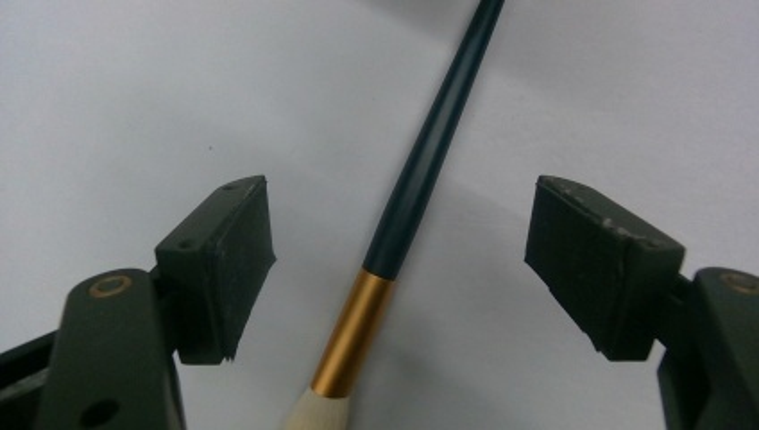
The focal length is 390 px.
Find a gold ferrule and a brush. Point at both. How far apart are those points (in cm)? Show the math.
Gold ferrule: at (364, 307), depth ≈ 13.1 cm
Brush: at (319, 411), depth ≈ 13.5 cm
Difference across the image ≈ 4.0 cm
Depth difference = 13.5 - 13.1 = 0.4 cm
Straight-line distance = sqrt(difference across the image^2 + depth difference^2) = sqrt(4.0^2 + 0.4^2) = 4.0 cm
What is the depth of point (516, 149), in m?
0.13
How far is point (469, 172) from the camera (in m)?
0.13
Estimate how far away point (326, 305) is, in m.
0.14
